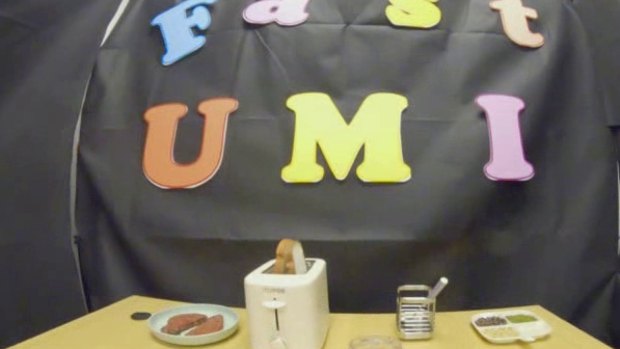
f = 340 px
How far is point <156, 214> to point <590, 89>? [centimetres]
145.0 cm.
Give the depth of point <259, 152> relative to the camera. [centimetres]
92.7 cm.
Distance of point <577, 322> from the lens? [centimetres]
70.0 cm.
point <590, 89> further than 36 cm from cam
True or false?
True.
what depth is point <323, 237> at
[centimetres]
84.0 cm.
